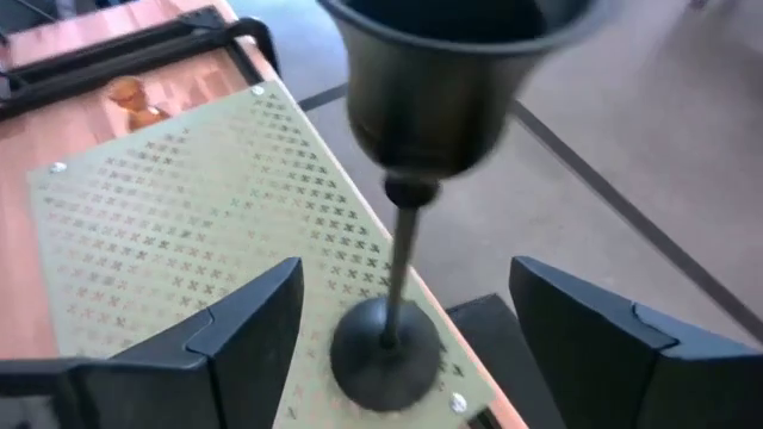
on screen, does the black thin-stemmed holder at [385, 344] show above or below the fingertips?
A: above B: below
B
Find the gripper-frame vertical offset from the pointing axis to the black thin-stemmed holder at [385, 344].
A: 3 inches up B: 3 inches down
B
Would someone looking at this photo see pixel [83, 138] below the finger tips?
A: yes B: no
B
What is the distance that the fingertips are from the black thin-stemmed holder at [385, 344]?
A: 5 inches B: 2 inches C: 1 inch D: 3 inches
A
